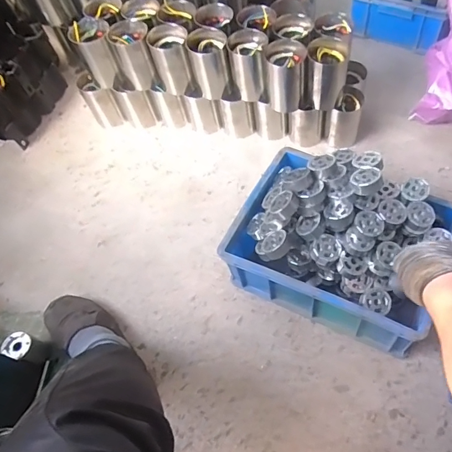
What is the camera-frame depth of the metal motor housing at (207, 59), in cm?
98.2
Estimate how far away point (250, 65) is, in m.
0.915
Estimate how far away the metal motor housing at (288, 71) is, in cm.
95.3
